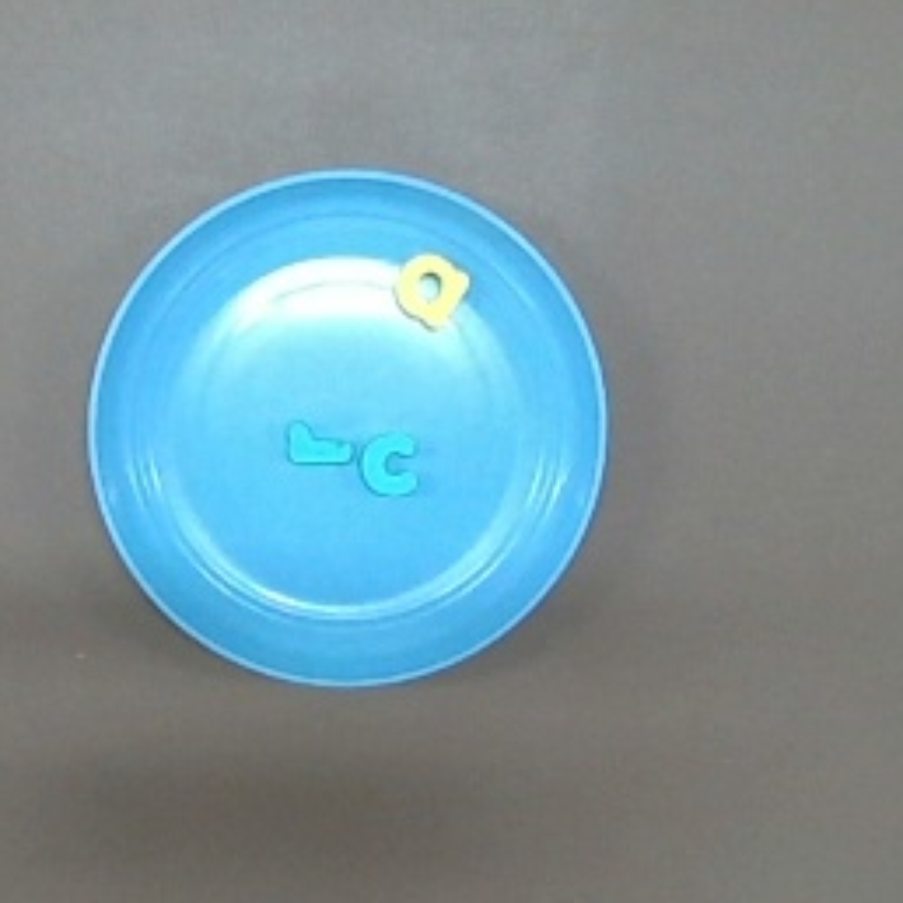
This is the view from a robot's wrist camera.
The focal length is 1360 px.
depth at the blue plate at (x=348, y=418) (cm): 53
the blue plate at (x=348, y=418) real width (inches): 8
